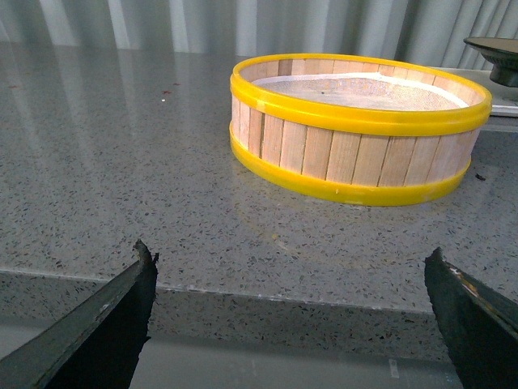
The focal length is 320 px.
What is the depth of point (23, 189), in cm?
23.1
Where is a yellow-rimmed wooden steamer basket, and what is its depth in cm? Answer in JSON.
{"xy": [341, 150], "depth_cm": 21.3}
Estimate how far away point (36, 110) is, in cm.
37.2
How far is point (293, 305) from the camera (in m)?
0.160
